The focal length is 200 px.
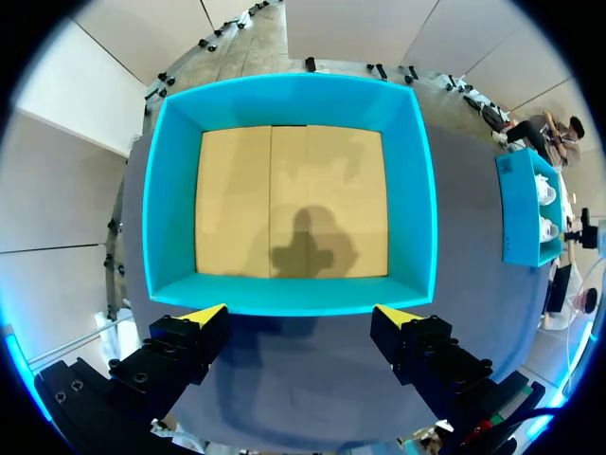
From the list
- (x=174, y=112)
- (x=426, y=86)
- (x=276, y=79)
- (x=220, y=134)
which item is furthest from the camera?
(x=426, y=86)

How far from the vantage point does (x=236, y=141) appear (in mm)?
335

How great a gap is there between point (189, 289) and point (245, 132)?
0.948 ft

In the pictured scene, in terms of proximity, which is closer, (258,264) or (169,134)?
(169,134)

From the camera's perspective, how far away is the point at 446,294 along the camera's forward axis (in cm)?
34.6

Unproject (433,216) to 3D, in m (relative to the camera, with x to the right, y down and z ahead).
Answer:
(0.160, -0.019, 0.205)

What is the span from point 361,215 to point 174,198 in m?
0.315

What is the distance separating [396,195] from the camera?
30.6cm

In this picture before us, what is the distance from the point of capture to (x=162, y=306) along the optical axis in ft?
1.123

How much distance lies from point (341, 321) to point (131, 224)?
0.506m

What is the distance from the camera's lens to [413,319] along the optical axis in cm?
7.3

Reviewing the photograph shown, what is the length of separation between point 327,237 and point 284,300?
0.146 metres

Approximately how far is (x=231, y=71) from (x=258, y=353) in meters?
1.708

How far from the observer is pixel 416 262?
243 mm

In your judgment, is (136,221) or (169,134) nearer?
(169,134)

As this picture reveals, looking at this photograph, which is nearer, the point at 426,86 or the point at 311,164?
the point at 311,164

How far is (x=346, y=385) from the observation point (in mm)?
346

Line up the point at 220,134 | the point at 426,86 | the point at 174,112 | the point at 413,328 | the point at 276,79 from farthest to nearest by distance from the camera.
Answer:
the point at 426,86, the point at 220,134, the point at 174,112, the point at 276,79, the point at 413,328

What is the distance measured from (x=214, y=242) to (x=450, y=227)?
0.477m

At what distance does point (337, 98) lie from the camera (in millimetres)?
248

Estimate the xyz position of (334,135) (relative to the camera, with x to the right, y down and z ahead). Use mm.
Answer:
(61, -179, 336)

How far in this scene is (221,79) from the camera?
1.095 meters

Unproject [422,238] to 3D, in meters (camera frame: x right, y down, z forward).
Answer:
(0.158, 0.008, 0.227)
